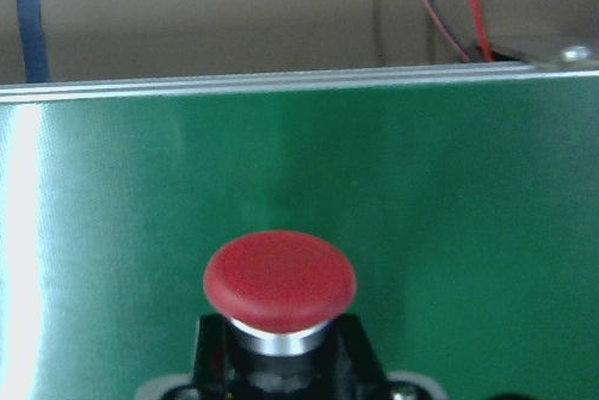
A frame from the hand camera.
the red button at pixel <278, 281> width (real) (mm): 40
the red button at pixel <278, 281> observed depth (mm): 146
